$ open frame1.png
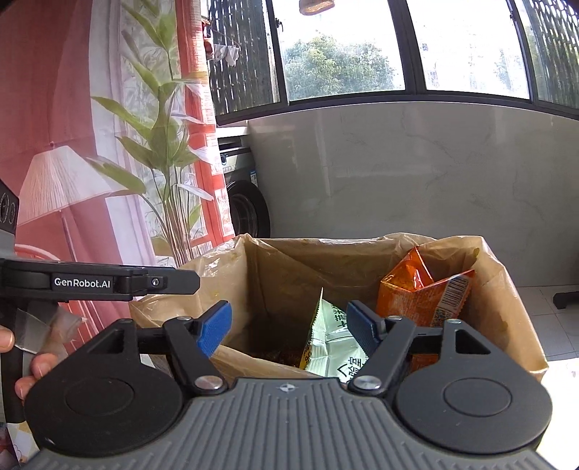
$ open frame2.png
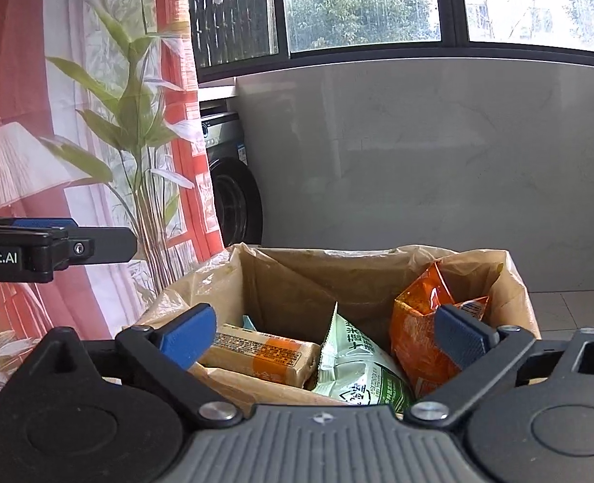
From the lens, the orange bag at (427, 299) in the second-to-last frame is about 188 millimetres away.
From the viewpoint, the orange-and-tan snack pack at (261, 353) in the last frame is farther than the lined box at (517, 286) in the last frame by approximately 46 millimetres.
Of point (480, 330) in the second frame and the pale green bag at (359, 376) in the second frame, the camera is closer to point (480, 330) in the second frame.
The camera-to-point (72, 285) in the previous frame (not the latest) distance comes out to 105 millimetres.
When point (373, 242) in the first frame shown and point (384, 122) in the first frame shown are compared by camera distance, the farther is point (384, 122) in the first frame shown.
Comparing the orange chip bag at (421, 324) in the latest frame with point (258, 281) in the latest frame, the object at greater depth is point (258, 281) in the latest frame.
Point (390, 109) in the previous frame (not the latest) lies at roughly 1102 millimetres from the camera.
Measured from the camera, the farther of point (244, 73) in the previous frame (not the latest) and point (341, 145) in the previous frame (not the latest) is point (244, 73) in the previous frame (not the latest).
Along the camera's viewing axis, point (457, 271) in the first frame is 245 millimetres out.
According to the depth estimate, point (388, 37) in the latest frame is 1270 millimetres from the camera.
